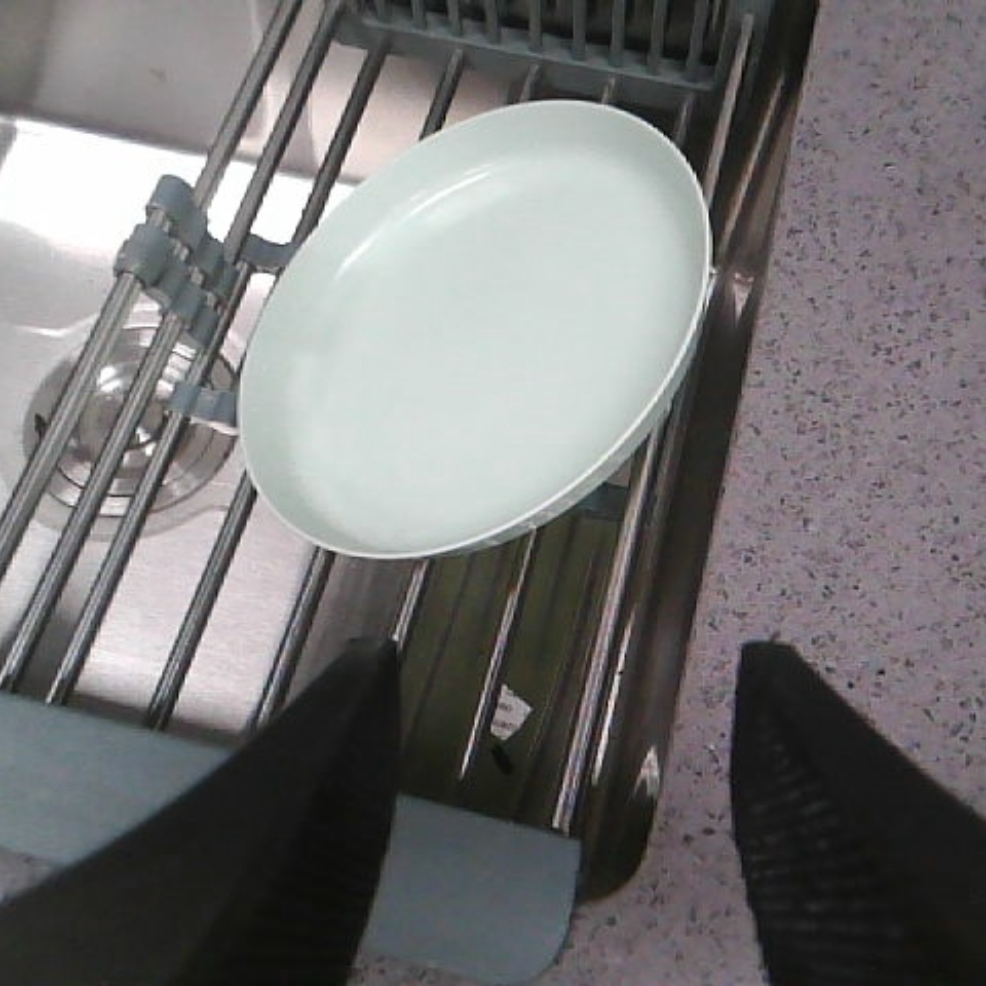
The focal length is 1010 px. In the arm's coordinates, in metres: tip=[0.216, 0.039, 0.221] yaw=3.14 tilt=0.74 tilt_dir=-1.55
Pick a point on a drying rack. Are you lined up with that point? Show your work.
Drying rack: at (454, 904)
Going straight down, the gripper lands at: (571, 790)
Gap right in the picture ~ -0.026 m
Gap up in the picture ~ -0.025 m
Picture right, in the arm's axes = (cos(yaw), sin(yaw)) = (cos(3.14), sin(3.14)) = (-1.000, 0.002)
Picture up, in the arm's axes = (-sin(yaw), cos(yaw)) = (-0.002, -1.000)
Move = gap right * picture right + gap up * picture up = -0.026 * (-1.000, 0.002) + (-0.025) * (-0.002, -1.000) = (0.026, 0.025) m
Goal = tip + move = (0.216, 0.039) + (0.026, 0.025) = (0.242, 0.064) m
Length of the move = sqrt(0.026**2 + 0.025**2) = 0.036 m
Lined up (within 0.02 m)? 0.036 >= 0.02, so no
